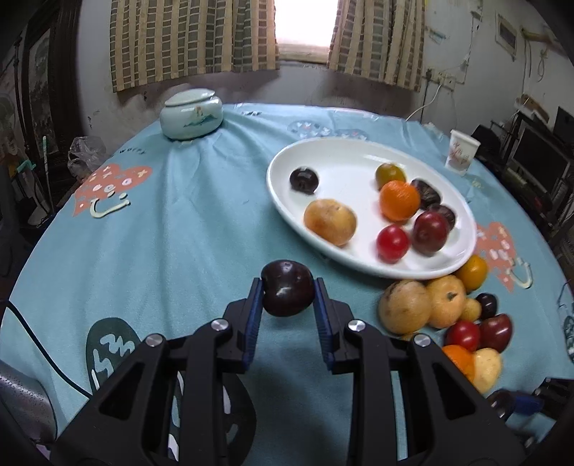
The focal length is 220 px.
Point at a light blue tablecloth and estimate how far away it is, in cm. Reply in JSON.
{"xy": [172, 229], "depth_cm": 20.2}
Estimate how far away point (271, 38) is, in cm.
68.7
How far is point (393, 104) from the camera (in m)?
0.92
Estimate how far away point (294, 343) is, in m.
0.14
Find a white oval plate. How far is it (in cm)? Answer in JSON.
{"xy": [344, 172], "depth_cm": 29.5}
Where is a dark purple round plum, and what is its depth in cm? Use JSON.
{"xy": [288, 292], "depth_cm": 10.7}
